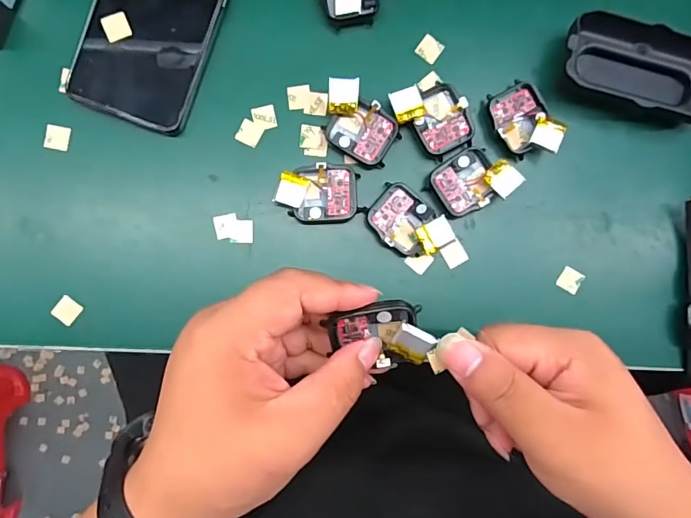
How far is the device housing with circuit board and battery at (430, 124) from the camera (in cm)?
31.8
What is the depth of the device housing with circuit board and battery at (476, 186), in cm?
31.8
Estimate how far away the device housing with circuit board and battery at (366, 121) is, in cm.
31.4
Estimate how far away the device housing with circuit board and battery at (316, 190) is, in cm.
31.6
